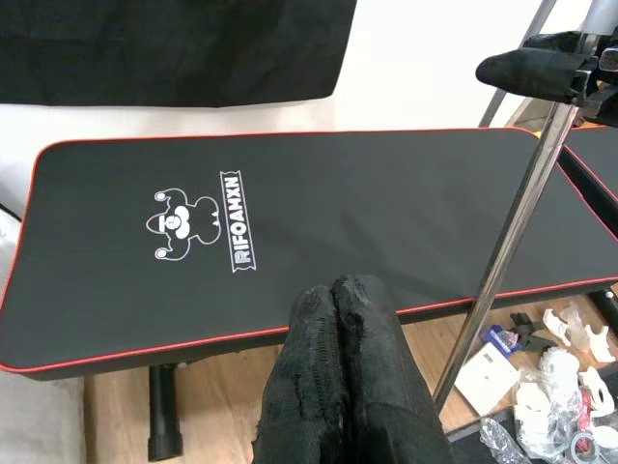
Question: Pick the nearer of the surface at (x=64, y=420) and the surface at (x=521, y=208).
Answer: The surface at (x=521, y=208)

Question: What depth would a depth sensor at the camera report for the surface at (x=356, y=98)?
Answer: 834 mm

Question: Find the depth of the surface at (x=313, y=98).
Answer: 727 mm

Question: depth check: the surface at (x=72, y=63) beyond the surface at (x=441, y=64)? Return a boolean.
Answer: False

Question: Compute the depth of the surface at (x=90, y=402) in camera coordinates.
Answer: 680 mm

Question: How far is the surface at (x=356, y=98) from the surface at (x=441, y=64)?
Answer: 215 mm

Question: From the surface at (x=521, y=208), how far is the surface at (x=72, y=63)?
Answer: 578 mm

